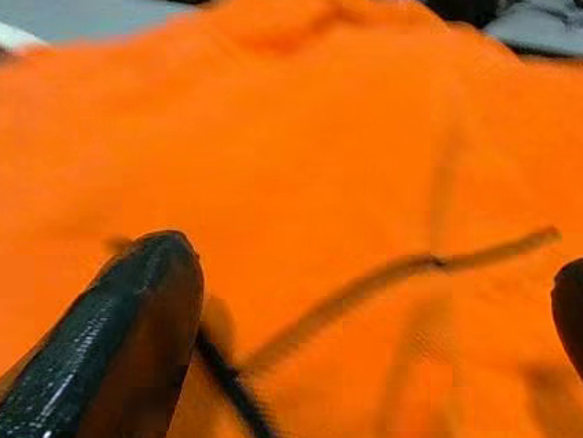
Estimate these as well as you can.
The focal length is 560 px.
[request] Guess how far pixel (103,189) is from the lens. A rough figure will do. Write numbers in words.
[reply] fourteen centimetres
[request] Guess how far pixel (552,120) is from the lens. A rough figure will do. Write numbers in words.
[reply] twenty-one centimetres
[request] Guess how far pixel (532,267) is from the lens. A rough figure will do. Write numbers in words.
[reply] fifteen centimetres
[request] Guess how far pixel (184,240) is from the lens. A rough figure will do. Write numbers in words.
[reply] ten centimetres
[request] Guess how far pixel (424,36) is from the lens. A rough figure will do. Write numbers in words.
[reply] twenty-seven centimetres
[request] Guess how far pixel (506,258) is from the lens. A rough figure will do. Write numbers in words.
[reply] fifteen centimetres
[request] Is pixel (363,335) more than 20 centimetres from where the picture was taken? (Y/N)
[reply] N
